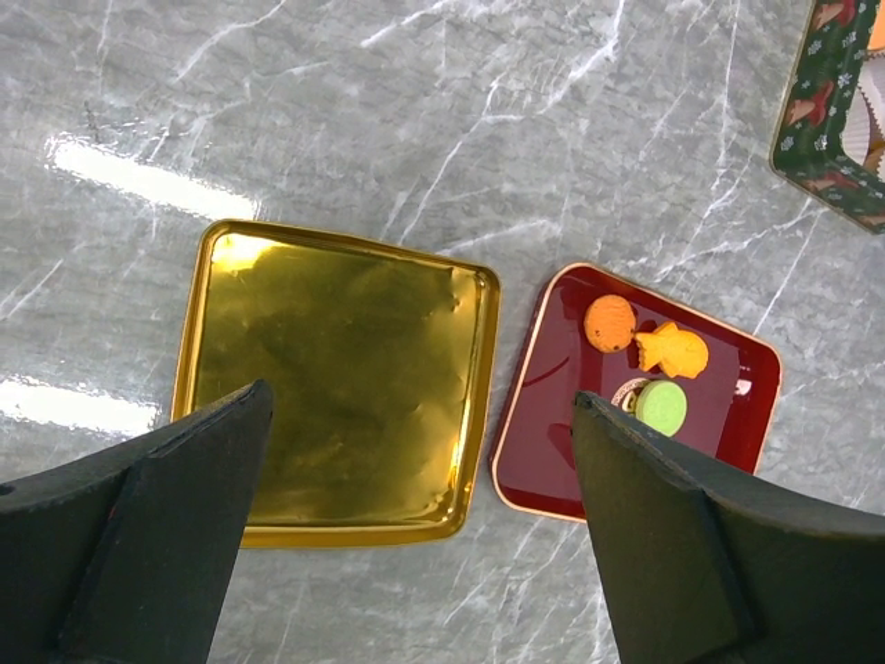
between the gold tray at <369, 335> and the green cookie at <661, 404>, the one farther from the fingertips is the green cookie.
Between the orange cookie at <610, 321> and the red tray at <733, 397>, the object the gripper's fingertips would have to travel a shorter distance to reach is the orange cookie.
